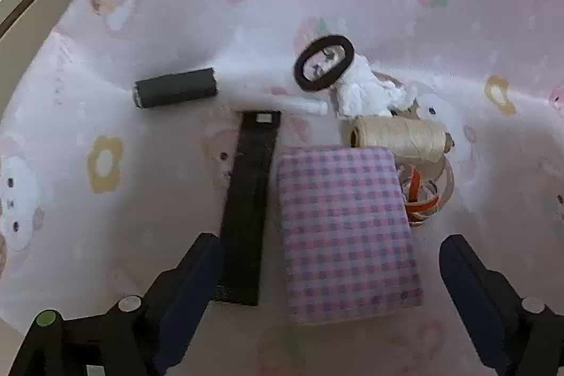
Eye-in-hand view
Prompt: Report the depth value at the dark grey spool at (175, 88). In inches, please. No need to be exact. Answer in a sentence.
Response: It's roughly 7 in from the lens.

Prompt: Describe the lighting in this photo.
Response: dim and slightly shadowy

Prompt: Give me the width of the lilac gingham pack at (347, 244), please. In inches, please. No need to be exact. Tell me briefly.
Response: 2 in

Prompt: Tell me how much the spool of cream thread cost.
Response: I can't tell what the cream thread cost from a photo.

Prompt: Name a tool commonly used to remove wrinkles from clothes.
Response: an iron

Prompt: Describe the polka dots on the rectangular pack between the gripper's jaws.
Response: The pack has a checked gingham pattern, not polka dots.

